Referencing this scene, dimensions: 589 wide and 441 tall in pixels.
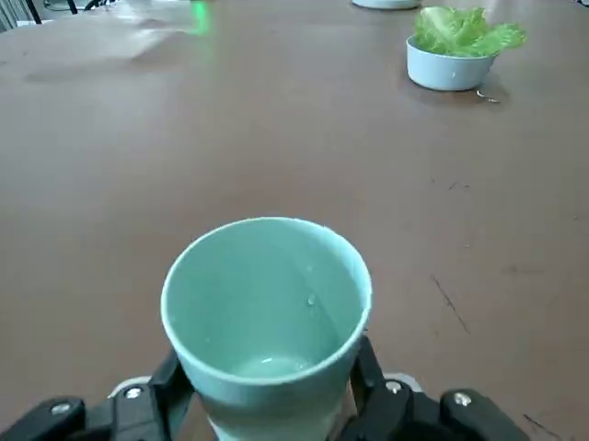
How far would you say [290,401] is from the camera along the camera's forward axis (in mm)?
102

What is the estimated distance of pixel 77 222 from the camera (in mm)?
275

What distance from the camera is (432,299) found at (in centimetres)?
22.1

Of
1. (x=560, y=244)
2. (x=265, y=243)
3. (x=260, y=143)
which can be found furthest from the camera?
(x=260, y=143)

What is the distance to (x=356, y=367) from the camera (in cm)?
12.5

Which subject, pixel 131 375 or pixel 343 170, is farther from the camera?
pixel 343 170

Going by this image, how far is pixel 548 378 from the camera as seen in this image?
18.3cm

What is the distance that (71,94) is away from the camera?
46.6 centimetres

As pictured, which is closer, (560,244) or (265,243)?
(265,243)

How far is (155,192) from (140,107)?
0.191m

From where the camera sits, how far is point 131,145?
14.36 inches

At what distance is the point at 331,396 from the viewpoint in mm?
116

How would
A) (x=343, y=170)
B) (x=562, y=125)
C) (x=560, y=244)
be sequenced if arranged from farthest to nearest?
1. (x=562, y=125)
2. (x=343, y=170)
3. (x=560, y=244)

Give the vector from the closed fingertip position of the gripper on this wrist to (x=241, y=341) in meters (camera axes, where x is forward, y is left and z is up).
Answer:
(0.012, 0.017, -0.002)

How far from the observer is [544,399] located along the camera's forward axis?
175mm

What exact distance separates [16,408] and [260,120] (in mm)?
326

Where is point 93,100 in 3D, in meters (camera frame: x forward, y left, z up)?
(0.451, 0.258, 0.155)

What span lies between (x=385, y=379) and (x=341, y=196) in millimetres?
202

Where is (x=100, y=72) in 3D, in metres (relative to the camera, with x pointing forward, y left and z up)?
(0.529, 0.292, 0.225)

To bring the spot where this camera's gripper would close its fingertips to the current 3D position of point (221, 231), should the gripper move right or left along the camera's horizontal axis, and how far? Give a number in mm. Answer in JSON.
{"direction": "left", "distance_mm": 20}

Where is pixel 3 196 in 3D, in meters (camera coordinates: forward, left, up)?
(0.300, 0.248, 0.022)

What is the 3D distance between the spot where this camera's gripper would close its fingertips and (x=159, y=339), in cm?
8.2

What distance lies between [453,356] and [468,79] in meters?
0.392

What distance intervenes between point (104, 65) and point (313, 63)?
1.068ft

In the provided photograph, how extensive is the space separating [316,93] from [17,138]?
13.54 inches

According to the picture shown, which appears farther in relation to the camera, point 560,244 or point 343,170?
point 343,170

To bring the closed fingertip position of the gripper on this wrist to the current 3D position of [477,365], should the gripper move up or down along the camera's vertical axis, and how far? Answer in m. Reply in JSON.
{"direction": "down", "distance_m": 0.022}
